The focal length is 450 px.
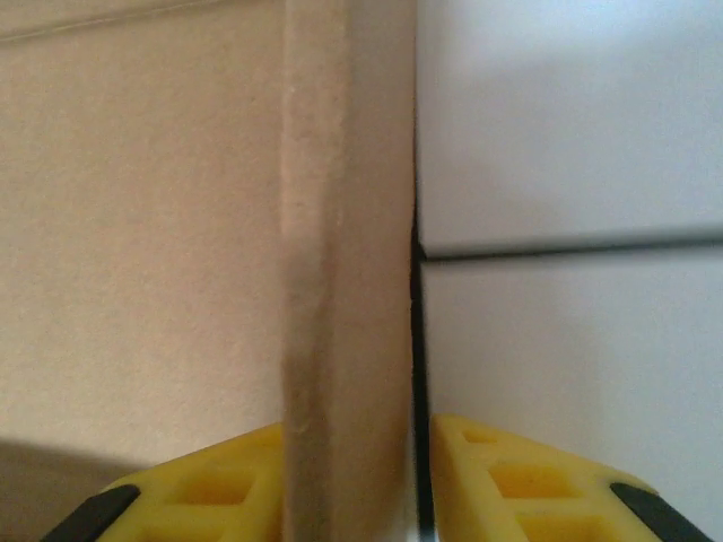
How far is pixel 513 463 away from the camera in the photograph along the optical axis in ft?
0.228

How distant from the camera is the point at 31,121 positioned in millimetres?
126

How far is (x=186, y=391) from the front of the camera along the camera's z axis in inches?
4.41

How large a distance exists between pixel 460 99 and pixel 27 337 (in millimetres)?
135

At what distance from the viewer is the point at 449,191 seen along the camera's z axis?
0.322 feet

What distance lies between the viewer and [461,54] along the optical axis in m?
0.098

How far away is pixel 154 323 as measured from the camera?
0.375 feet

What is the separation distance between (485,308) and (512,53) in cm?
5.5

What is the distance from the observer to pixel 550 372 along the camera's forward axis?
91mm

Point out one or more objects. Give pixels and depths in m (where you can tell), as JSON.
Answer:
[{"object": "paper box", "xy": [339, 282]}, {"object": "white tiled table", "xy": [565, 136], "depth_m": 0.091}]

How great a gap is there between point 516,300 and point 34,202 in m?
0.132

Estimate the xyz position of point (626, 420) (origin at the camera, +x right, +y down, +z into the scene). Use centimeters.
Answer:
(5.2, 2.9, 8.7)

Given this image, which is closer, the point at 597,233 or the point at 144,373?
the point at 597,233

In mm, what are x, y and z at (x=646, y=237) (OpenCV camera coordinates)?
(56, -7, 87)

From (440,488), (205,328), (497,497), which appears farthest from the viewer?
(205,328)

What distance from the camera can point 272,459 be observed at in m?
0.072

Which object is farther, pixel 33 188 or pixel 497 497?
pixel 33 188
